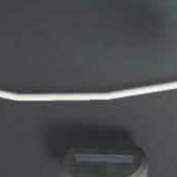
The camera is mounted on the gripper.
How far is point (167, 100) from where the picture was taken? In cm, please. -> About 18.8 centimetres
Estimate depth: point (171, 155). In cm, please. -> About 20.2 centimetres
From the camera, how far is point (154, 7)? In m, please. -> About 0.169 metres
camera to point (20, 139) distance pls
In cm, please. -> About 21.2 centimetres
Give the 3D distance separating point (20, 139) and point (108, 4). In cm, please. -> About 8.2 centimetres
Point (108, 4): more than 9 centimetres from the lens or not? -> Yes
